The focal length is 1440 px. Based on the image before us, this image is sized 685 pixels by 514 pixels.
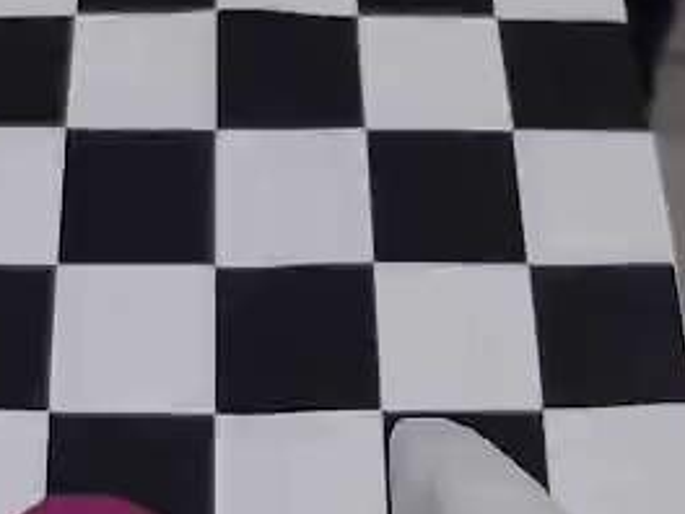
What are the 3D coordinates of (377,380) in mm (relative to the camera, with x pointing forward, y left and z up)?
(175, -4, -15)

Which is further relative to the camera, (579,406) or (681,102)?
(681,102)

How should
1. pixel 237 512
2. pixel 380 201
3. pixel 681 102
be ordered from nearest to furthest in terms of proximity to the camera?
pixel 237 512 → pixel 380 201 → pixel 681 102

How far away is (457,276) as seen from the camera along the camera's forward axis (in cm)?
18.3

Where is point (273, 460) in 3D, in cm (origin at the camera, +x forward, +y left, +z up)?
(16.8, 0.8, -2.4)

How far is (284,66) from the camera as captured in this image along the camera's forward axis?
0.196 metres

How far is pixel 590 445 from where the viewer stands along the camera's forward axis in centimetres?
17.3

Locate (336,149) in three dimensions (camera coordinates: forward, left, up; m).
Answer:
(0.190, 0.001, 0.014)

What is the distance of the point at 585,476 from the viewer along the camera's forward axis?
0.171m

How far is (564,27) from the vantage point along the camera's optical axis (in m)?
0.204

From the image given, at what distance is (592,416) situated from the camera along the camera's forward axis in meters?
0.175

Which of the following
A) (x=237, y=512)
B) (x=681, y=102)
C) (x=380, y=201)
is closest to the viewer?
(x=237, y=512)

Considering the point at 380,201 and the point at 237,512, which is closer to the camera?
the point at 237,512

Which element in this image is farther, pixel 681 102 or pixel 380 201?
pixel 681 102

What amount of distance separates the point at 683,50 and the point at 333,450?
31.08 inches

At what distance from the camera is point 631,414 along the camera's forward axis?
0.175 m

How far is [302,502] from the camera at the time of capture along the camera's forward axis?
16.6 centimetres

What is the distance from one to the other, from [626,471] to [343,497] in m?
0.035

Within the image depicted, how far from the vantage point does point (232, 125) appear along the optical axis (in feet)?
0.625

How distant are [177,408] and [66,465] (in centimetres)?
1.5
